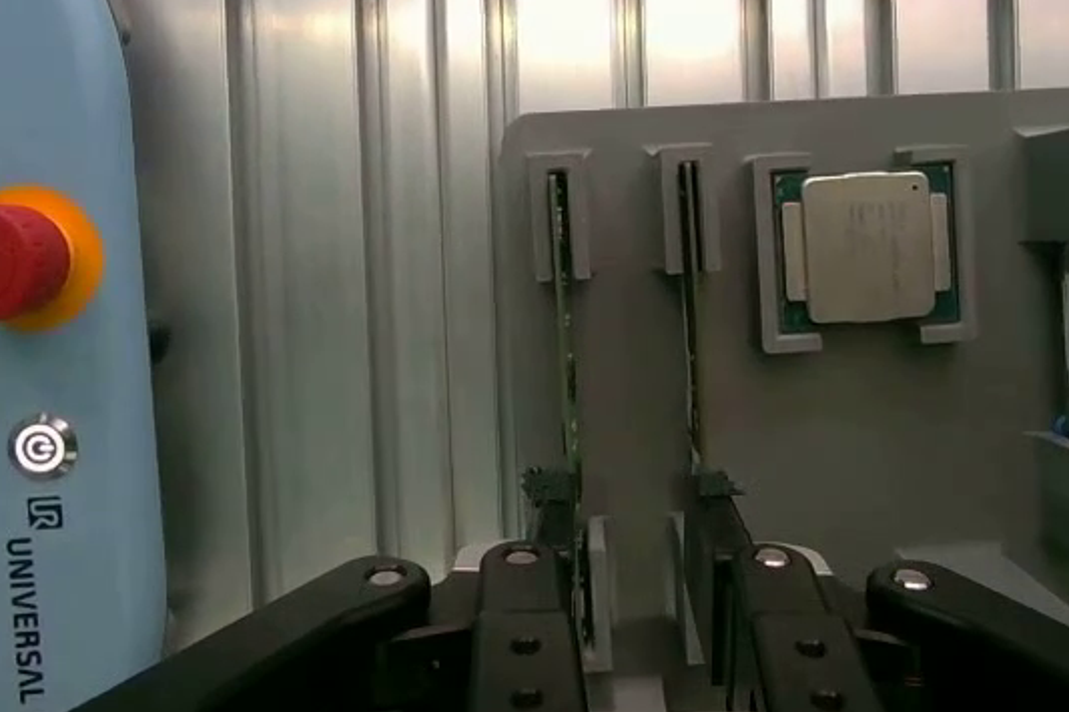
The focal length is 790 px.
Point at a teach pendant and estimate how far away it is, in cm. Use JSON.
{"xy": [37, 317], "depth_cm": 20.2}
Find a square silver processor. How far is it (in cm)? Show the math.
Position in the image: (869, 245)
Edges: (865, 173), (872, 321)
Apparent size = √((872 − 865)² + (321 − 173)²) = 148 px
Actual size ≈ 4.3 cm
Distance from the camera = focal length × actual size / apparent size = 790 × 4.3 / 148 = 23.0 cm
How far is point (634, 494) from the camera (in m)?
0.240
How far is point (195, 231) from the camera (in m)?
0.242
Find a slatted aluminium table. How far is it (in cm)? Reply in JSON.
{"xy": [360, 261], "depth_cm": 24.5}
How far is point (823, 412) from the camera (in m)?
0.242
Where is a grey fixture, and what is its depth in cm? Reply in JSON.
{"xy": [839, 460], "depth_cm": 24.3}
